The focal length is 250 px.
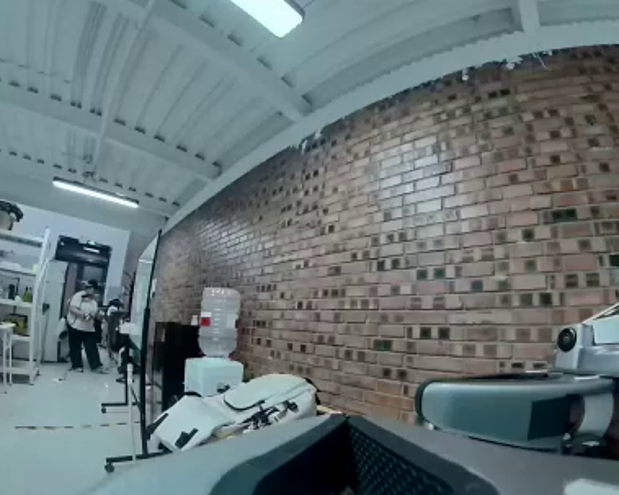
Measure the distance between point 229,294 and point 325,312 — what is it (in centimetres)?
64.4

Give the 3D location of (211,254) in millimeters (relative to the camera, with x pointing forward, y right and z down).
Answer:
(2372, -954, 45)

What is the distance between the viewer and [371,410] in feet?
2.898

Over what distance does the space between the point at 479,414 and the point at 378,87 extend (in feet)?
5.865

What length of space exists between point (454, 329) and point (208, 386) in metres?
1.309

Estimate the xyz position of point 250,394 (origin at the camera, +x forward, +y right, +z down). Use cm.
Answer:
(79.1, -22.9, 52.5)

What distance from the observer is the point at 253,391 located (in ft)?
2.677

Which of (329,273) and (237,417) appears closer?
(237,417)

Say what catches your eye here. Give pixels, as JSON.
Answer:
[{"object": "bag", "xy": [226, 412]}]

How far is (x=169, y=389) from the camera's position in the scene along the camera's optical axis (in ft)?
5.073

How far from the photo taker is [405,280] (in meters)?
0.969

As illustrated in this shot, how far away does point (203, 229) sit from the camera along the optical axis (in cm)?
269.7

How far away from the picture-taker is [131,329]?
2.025 m

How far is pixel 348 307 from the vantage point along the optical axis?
1126 mm

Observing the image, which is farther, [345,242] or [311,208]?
[311,208]

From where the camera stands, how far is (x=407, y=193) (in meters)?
1.090

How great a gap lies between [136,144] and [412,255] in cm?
284.0

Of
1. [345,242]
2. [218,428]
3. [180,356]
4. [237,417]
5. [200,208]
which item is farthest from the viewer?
[200,208]
